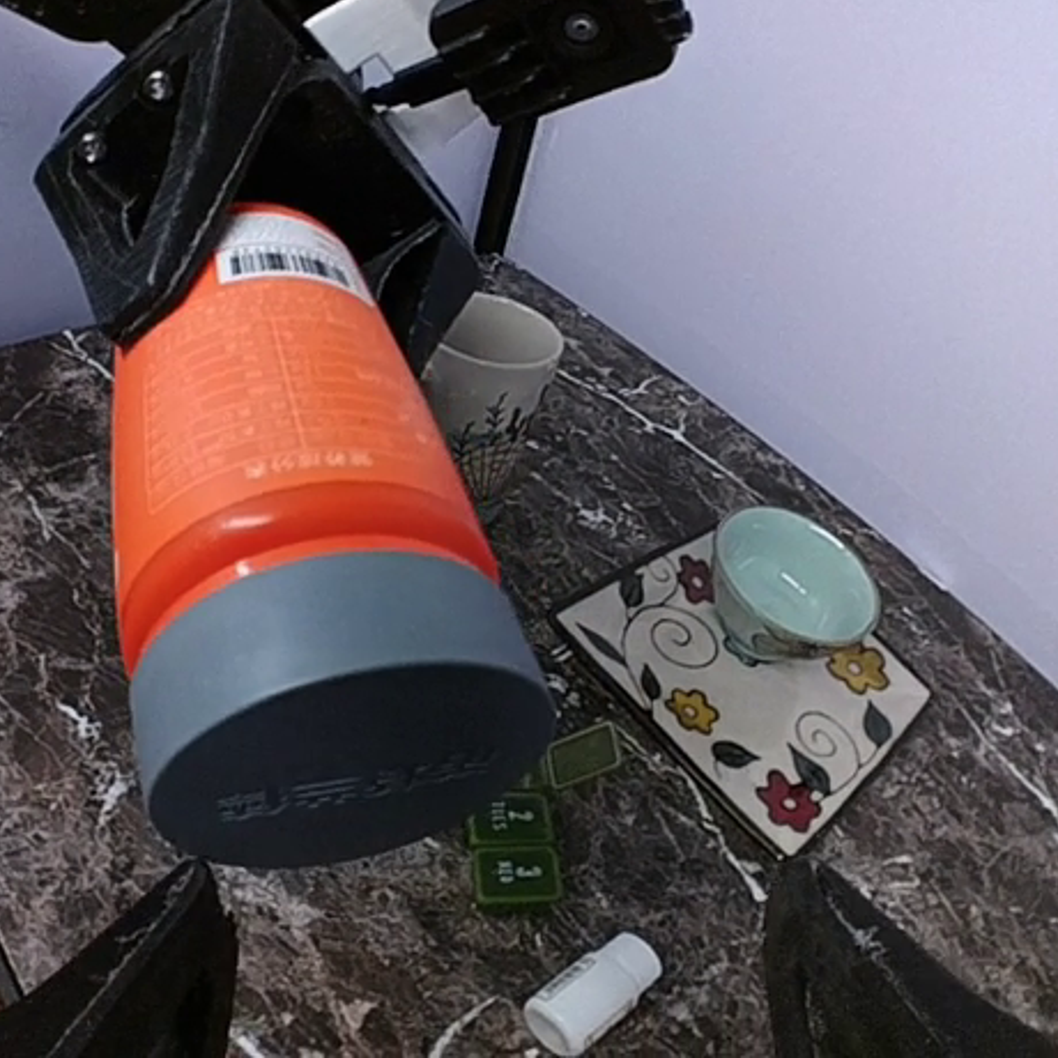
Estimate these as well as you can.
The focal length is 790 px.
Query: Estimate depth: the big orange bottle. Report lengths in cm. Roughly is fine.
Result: 7 centimetres
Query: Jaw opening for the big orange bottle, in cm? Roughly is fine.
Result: 5 centimetres
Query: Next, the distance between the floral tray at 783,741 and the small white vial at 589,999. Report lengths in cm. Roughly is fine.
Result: 22 centimetres
